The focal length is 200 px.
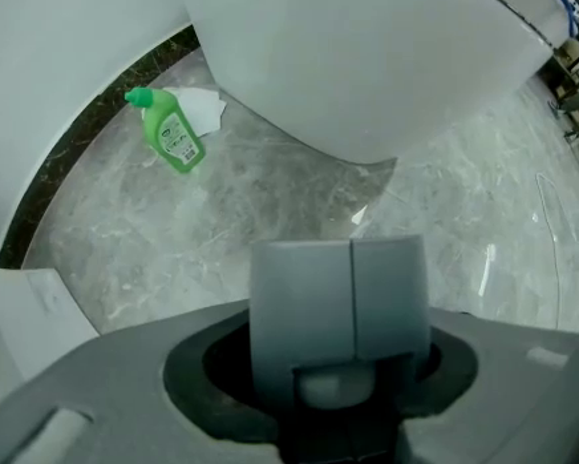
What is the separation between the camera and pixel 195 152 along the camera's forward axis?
42.6 centimetres

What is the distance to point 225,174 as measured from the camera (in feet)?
1.494

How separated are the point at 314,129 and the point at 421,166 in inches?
13.45

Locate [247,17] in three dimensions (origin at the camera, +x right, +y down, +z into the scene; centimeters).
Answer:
(-8.2, -32.8, 21.0)

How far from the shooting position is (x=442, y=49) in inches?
4.75

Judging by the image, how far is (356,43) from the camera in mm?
168

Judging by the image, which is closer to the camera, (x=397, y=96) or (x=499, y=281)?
(x=397, y=96)

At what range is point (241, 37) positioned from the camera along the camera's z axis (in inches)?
10.21

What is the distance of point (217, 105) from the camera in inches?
18.52

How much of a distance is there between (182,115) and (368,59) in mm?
338

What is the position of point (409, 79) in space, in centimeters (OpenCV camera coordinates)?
(15.0, -19.3, 18.0)

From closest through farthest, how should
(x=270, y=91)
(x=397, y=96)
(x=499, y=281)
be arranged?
1. (x=397, y=96)
2. (x=270, y=91)
3. (x=499, y=281)

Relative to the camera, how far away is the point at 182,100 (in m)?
0.445

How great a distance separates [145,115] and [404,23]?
1.336 ft

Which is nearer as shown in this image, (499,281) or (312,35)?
(312,35)

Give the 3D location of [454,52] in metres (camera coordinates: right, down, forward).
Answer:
(0.173, -0.189, 0.116)

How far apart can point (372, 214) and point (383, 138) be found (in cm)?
18.4

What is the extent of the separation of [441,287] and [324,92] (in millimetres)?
519

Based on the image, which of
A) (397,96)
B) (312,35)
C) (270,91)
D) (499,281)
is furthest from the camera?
(499,281)

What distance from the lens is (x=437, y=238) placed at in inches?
17.30

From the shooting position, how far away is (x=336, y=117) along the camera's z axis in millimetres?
320

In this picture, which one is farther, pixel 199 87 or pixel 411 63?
pixel 199 87

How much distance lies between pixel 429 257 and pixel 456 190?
0.786 ft
